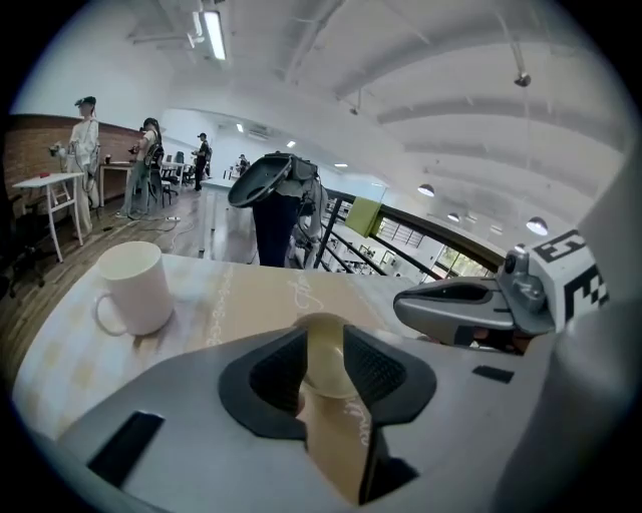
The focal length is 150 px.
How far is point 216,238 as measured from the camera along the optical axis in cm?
176.2

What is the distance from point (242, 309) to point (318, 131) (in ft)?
14.12

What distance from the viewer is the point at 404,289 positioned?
50.4 cm

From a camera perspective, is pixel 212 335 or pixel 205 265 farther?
pixel 205 265

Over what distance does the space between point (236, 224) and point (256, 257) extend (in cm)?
109.2

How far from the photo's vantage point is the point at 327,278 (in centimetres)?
39.7

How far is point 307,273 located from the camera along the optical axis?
1.261 ft

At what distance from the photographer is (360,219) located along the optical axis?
1.08m

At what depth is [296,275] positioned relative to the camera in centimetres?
35.8

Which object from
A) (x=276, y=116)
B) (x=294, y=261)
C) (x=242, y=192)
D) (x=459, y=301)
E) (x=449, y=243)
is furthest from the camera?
(x=276, y=116)

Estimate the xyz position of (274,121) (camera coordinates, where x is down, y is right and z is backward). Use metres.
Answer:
(-3.055, -1.132, -2.716)

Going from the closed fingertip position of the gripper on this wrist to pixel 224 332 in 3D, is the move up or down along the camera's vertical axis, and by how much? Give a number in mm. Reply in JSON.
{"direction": "down", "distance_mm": 51}

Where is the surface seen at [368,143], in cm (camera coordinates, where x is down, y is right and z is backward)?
(-314.1, 127.3, -362.9)

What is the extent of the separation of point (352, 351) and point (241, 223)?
292.7 centimetres

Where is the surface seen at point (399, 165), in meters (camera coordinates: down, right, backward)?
(-2.916, 2.498, -4.244)

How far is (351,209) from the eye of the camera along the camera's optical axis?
1200 millimetres

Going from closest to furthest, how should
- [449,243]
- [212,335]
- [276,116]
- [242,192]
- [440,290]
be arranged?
[440,290] → [212,335] → [449,243] → [242,192] → [276,116]

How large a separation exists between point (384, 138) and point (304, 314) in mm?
5193

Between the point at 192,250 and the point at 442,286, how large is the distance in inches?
77.63

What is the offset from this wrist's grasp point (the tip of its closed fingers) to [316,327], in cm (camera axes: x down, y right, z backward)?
(5.0, -1.8, -9.0)

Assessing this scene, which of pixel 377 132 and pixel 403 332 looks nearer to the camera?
pixel 403 332

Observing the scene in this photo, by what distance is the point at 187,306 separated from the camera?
0.556ft

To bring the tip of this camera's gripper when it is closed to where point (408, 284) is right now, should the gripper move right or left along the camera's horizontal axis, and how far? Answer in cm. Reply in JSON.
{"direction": "right", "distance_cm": 34.2}

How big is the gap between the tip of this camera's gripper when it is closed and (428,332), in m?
0.08

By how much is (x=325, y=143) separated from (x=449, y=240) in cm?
399.3

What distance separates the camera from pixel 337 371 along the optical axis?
0.17 metres
